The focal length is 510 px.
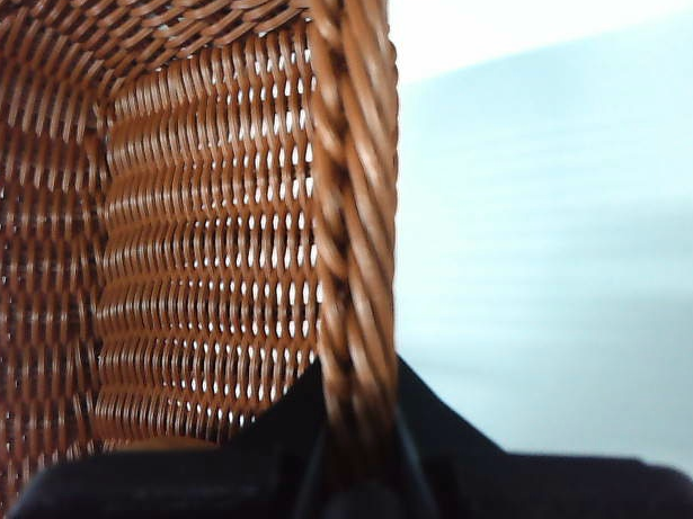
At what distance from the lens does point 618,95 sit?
0.280 metres

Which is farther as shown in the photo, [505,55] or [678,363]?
[505,55]

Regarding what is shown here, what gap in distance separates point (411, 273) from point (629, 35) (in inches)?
7.28

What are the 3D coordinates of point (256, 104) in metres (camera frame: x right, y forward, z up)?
(-0.034, 0.192, 0.058)

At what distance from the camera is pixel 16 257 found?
0.218m

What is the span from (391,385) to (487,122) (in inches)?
10.52

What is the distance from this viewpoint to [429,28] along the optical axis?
1.235ft

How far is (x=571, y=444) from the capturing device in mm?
237

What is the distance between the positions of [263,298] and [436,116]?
217 millimetres

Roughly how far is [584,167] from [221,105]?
0.641 ft

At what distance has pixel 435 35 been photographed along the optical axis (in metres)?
0.371

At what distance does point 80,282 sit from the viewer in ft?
0.761

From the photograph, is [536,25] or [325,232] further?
[536,25]

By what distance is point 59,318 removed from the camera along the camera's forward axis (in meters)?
0.226

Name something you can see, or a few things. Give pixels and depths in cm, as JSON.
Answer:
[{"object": "basket", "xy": [349, 213], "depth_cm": 9.2}]

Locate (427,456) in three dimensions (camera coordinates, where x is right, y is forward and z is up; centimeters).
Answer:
(1.2, 7.5, -2.9)

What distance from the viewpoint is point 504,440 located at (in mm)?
254
